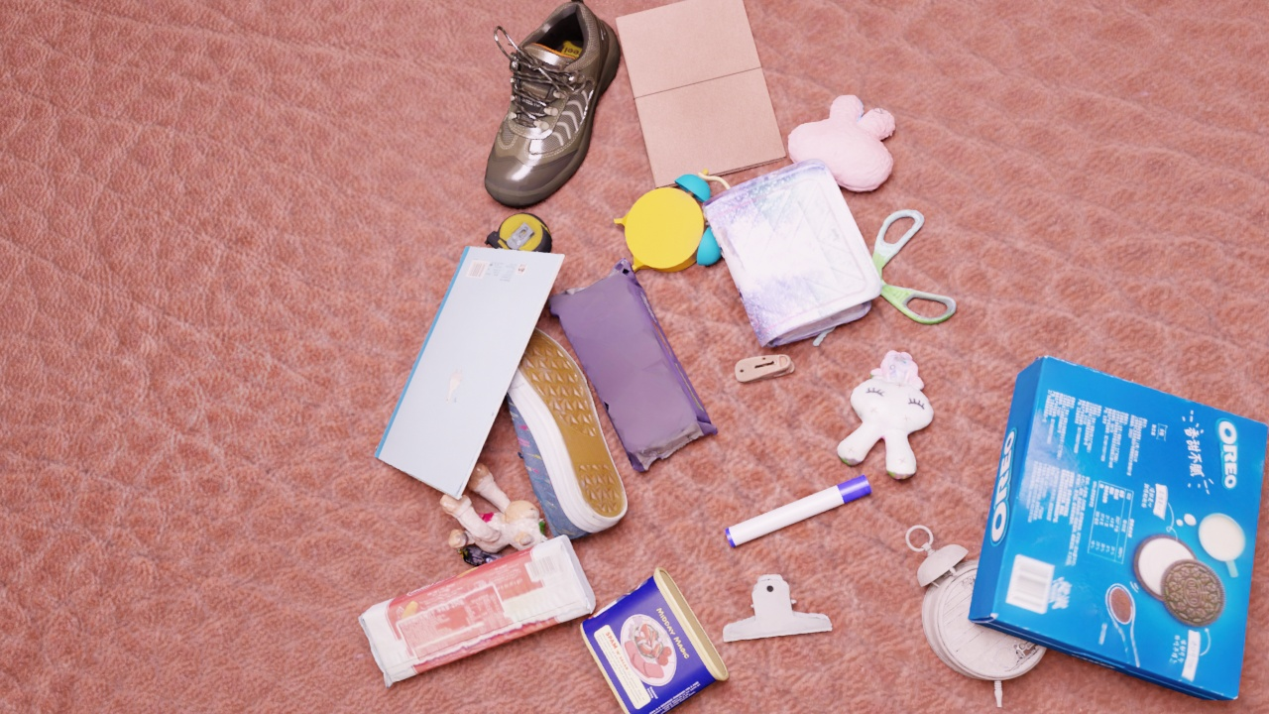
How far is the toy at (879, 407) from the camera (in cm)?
86.2
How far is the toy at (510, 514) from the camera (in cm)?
89.3
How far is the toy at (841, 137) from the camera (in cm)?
92.9
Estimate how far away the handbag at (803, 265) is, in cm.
88.7
